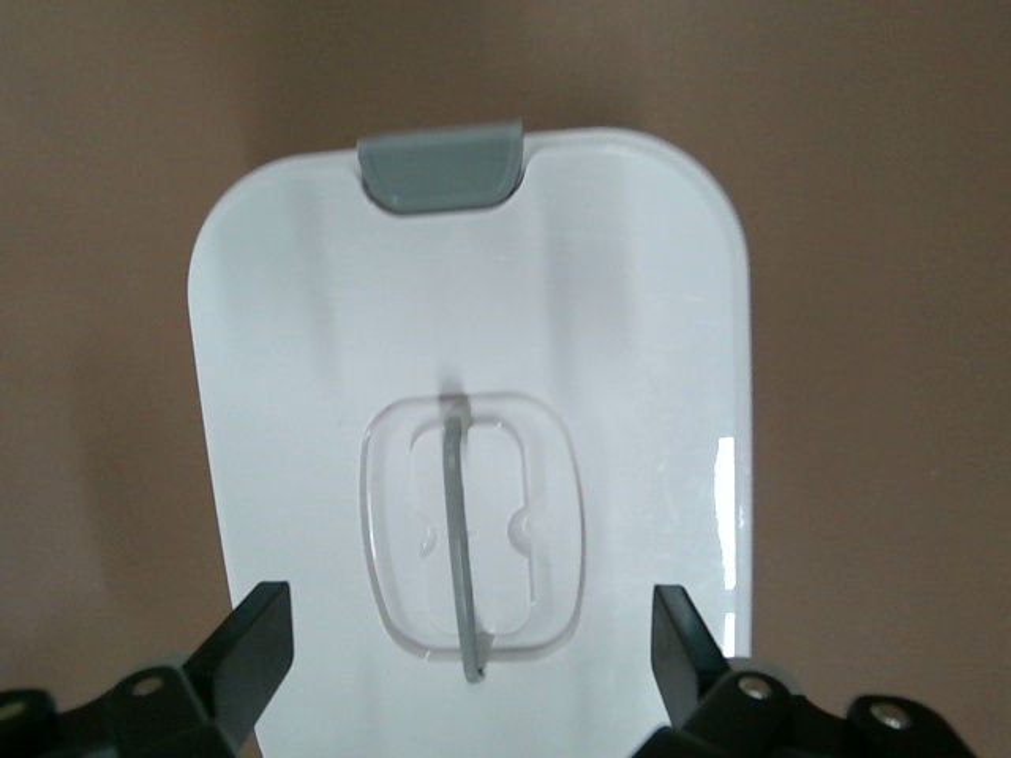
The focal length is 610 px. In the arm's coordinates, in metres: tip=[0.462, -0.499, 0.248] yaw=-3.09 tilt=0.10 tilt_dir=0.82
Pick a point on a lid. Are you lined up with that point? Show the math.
Lid: at (476, 378)
Where the gripper would land: (503, 497)
Error right in the image ~ -0.010 m
Error up in the image ~ 0.051 m
Image right, in the arm's axes = (cos(yaw), sin(yaw)) = (cos(-3.09), sin(-3.09)) = (-0.999, -0.052)
Image up, in the arm's axes = (-sin(yaw), cos(yaw)) = (0.052, -0.999)
Move = error right * image right + error up * image up = -0.010 * (-0.999, -0.052) + 0.051 * (0.052, -0.999) = (0.013, -0.050) m
Target = tip + move = (0.462, -0.499) + (0.013, -0.050) = (0.475, -0.549) m
Distance to move = sqrt(0.013**2 + (-0.050)**2) = 0.052 m
Lined up (within 0.02 m)? 0.052 >= 0.02, so no
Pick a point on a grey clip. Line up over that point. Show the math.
Grey clip: at (444, 169)
Where the gripper would land: (503, 497)
Error right in the image ~ -0.019 m
Error up in the image ~ 0.131 m
Image right, in the arm's axes = (cos(yaw), sin(yaw)) = (cos(-3.09), sin(-3.09)) = (-0.999, -0.052)
Image up, in the arm's axes = (-sin(yaw), cos(yaw)) = (0.052, -0.999)
Move = error right * image right + error up * image up = -0.019 * (-0.999, -0.052) + 0.131 * (0.052, -0.999) = (0.026, -0.130) m
Target = tip + move = (0.462, -0.499) + (0.026, -0.130) = (0.488, -0.629) m
Distance to move = sqrt(0.026**2 + (-0.130)**2) = 0.133 m
Lined up before moving (within 0.02 m)? 0.133 >= 0.02, so no
